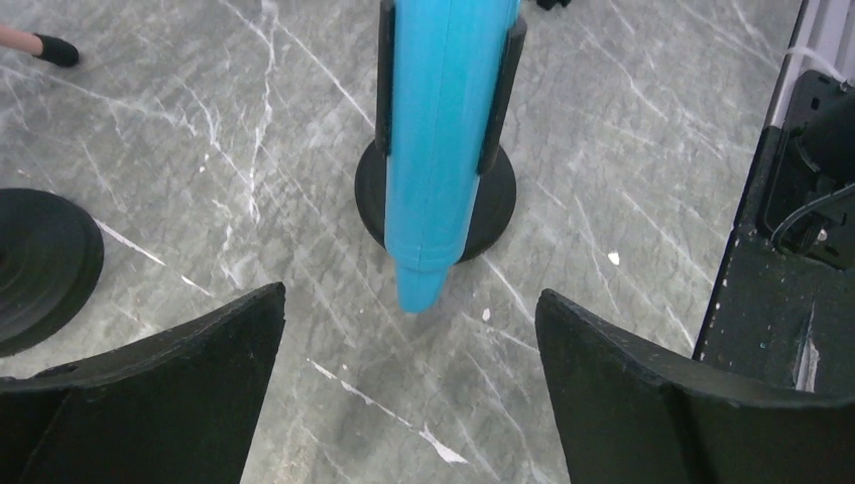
Question: What direction, left or right, puts the gripper in line with the small black stand at pixel [51, 244]? Return JSON.
Answer: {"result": "left"}

Question: Along the direction of approach, how far does the small black stand at pixel [51, 244] lie ahead of the tips? In mm, please. Return JSON.
Answer: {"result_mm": 85}

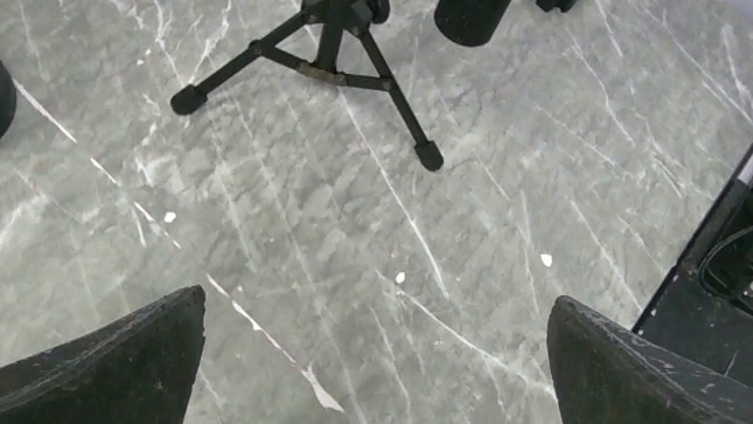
Question: What direction, left or right, puts the gripper in line with the small tripod stand at pixel [342, 10]? Return JSON.
Answer: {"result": "left"}

Question: Along the direction of approach, how far does the small tripod stand at pixel [342, 10] lie ahead of the tips? In mm, please. Return JSON.
Answer: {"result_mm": 247}

